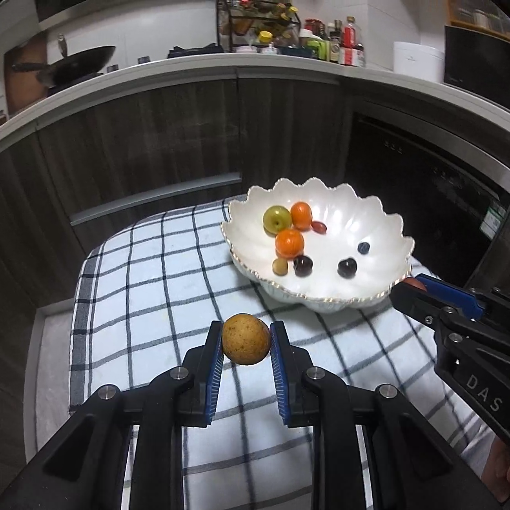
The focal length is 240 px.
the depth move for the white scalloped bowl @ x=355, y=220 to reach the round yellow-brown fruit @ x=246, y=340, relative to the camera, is closer
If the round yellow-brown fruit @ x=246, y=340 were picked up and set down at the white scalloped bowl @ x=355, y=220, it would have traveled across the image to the right.
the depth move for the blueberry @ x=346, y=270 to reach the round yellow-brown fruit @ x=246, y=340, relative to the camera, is closer
